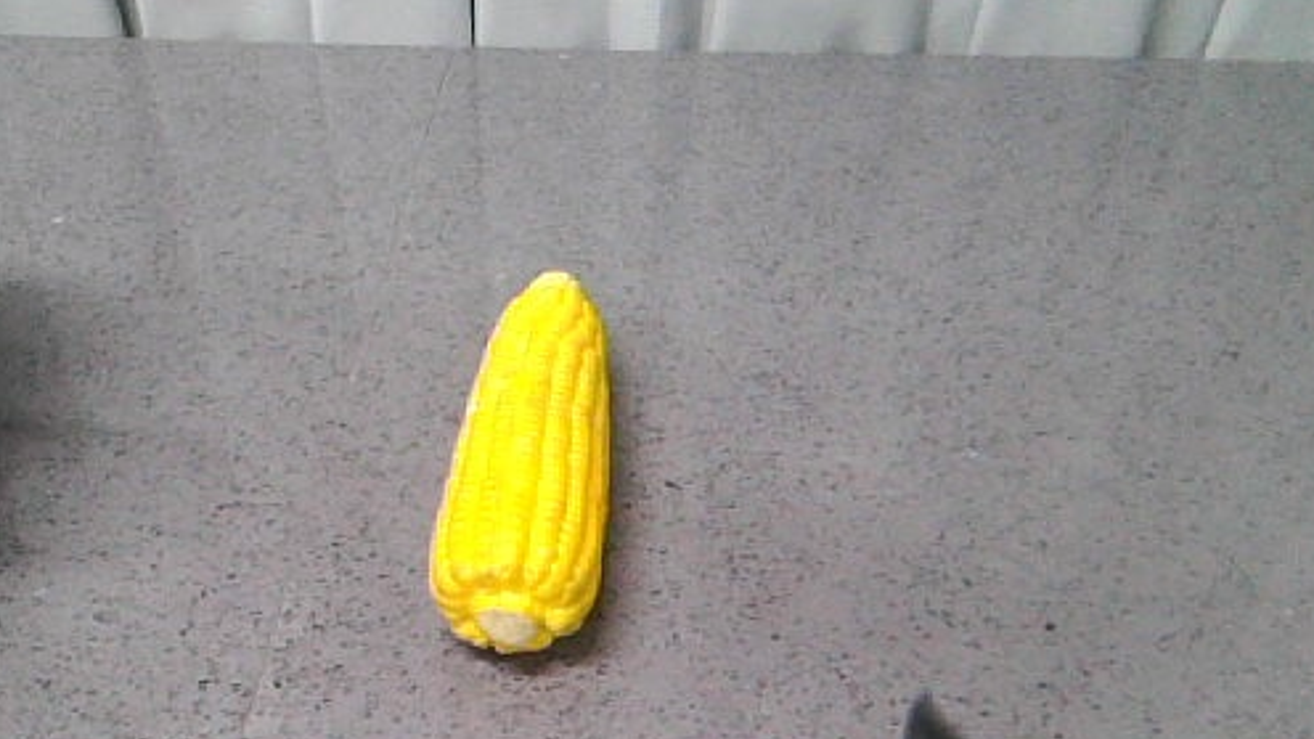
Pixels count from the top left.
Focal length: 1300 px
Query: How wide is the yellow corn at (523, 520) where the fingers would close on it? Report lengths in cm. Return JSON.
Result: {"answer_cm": 4.9}
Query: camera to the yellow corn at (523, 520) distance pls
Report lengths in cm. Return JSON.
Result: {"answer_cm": 37.5}
